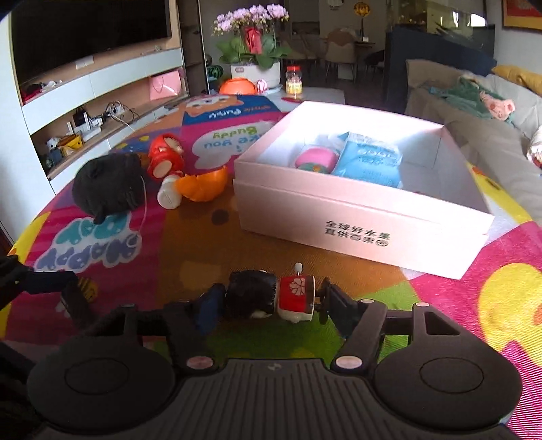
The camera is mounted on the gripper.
To wedge a folded napkin into the gap between the blue packet located at <368, 159> and the red plush toy located at <166, 152>, which side of the red plush toy located at <166, 152> should it go against, from the camera's view: right or left?
(1) left
(2) right
Answer: (2)
On a slide of this picture viewed from its printed side, which way from the blue packet located at <368, 159> is the red plush toy located at <166, 152>, right or left?
(1) right
(2) left
Answer: (2)
